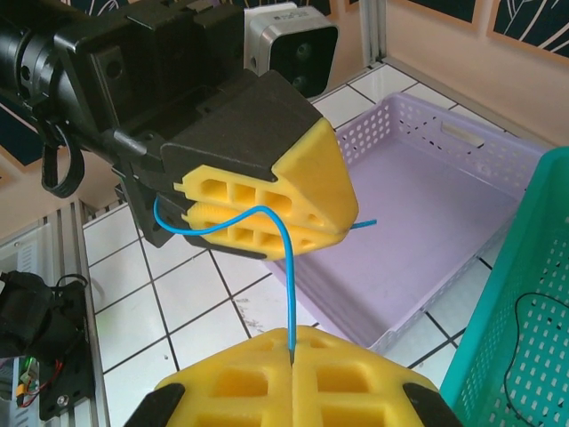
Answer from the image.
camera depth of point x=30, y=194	0.667 m
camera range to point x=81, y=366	0.472 m
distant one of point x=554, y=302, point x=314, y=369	Point x=554, y=302
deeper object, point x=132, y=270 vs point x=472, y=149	Point x=132, y=270
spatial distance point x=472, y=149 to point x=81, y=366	0.617 m
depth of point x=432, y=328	0.404 m
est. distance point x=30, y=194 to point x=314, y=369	0.778 m
